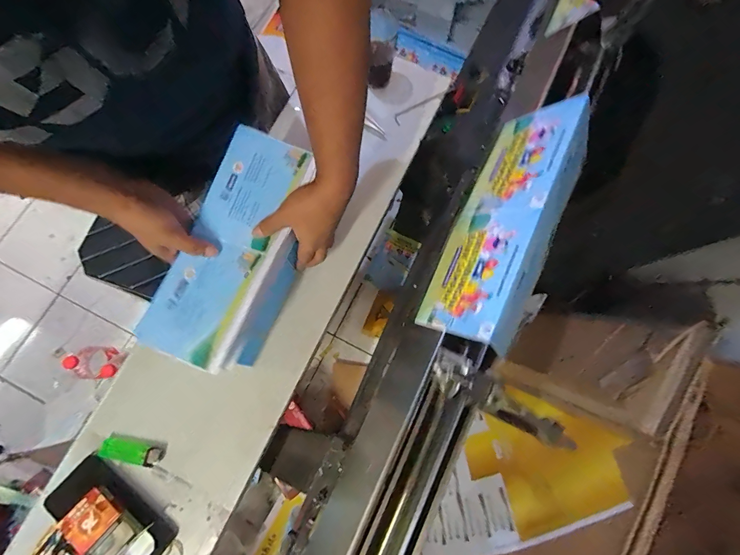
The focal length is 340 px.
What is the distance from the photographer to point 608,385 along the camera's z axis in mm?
714

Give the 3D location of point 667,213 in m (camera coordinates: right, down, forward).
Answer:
(0.507, -0.108, 0.573)

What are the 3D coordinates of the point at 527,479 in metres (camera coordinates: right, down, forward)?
(0.374, 0.482, 0.804)

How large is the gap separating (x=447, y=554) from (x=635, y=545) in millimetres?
388

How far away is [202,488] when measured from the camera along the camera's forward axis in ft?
1.50

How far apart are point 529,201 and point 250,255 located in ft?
1.11

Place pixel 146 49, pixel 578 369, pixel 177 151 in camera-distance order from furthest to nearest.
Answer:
pixel 578 369 > pixel 177 151 > pixel 146 49

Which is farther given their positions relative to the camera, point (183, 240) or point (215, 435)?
point (215, 435)

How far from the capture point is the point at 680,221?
56.6cm

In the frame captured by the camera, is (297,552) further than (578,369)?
No

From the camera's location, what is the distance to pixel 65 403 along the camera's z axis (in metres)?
1.05

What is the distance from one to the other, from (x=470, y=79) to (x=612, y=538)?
0.99 m

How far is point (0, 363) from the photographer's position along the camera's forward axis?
3.582 feet

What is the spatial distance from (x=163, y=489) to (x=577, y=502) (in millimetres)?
772

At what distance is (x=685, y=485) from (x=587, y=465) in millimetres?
161

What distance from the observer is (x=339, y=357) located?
1.12 m

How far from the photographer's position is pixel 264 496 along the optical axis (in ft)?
3.39

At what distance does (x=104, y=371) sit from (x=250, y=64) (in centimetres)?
77.2

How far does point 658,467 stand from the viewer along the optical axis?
1.997 ft

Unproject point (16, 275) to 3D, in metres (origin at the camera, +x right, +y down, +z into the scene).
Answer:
(-1.212, -0.008, 1.155)

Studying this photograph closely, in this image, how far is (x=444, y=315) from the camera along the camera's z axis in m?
0.38

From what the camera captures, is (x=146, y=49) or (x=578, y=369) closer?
(x=146, y=49)

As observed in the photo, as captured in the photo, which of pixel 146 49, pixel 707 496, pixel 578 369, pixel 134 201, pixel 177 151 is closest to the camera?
pixel 146 49
